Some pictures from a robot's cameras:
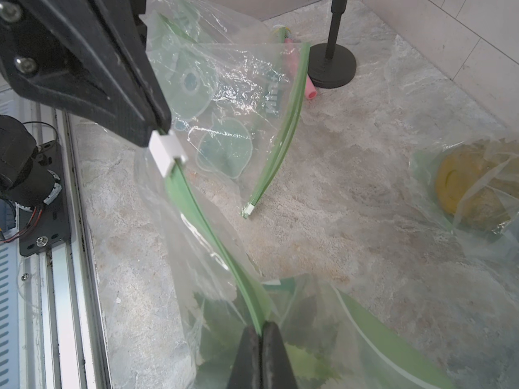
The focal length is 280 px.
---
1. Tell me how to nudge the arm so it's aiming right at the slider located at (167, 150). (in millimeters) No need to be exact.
36 to the left, 49 up
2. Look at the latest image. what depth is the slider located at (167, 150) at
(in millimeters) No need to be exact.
107
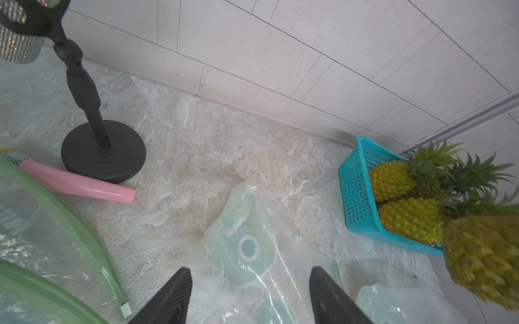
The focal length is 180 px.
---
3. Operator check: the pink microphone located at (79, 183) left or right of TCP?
left
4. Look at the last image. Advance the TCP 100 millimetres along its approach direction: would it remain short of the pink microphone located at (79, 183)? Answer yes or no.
Yes
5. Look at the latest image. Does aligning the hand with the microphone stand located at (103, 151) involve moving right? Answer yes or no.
No
